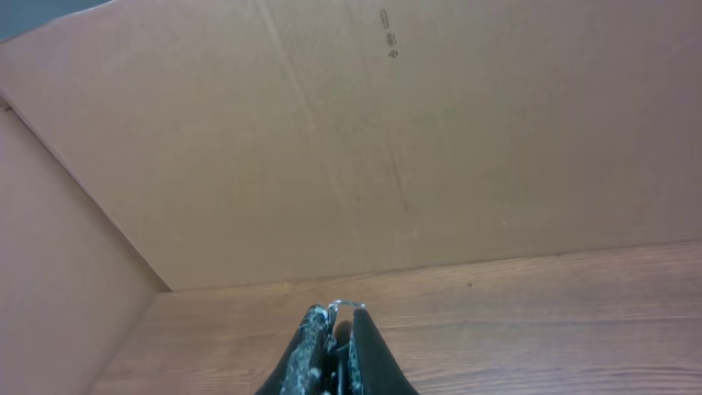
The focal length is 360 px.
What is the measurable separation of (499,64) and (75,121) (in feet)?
2.92

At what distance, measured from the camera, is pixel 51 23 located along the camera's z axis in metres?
0.67

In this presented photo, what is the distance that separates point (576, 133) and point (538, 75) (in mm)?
133

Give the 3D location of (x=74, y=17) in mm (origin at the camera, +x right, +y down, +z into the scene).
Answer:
(-505, -330, 650)

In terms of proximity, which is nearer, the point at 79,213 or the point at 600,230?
the point at 600,230

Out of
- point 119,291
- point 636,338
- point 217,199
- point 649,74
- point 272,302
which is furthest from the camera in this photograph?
point 119,291

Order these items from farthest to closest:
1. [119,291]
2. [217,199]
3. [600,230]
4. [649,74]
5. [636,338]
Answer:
[119,291] > [217,199] > [600,230] > [636,338] > [649,74]

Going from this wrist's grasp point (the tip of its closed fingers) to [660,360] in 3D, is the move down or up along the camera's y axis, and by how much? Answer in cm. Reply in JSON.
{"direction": "down", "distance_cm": 22.8}

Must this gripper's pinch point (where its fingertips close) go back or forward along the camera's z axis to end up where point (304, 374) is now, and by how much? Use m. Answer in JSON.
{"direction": "back", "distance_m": 0.035}

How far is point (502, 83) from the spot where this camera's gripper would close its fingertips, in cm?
59.7

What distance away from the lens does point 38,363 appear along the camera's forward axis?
2.735 feet

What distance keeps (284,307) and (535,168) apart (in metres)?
0.68

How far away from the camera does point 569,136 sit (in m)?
0.62

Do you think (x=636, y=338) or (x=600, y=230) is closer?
(x=636, y=338)

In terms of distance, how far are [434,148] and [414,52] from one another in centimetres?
18.5

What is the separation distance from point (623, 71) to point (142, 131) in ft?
2.98

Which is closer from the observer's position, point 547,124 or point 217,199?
point 547,124

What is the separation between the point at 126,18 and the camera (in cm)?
63.2

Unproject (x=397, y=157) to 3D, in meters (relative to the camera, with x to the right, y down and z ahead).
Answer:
(0.099, -0.076, 0.706)

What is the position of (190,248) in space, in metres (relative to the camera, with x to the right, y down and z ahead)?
(-0.443, 0.148, 0.998)

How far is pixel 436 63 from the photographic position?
58.6 cm

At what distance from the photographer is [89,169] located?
88.0 centimetres

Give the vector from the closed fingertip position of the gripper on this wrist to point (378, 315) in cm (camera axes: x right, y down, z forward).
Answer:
(7.2, 23.8, 71.8)

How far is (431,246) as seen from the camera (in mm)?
832

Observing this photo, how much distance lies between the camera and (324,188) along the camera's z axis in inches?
30.87

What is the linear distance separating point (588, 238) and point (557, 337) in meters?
0.23

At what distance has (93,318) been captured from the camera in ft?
3.17
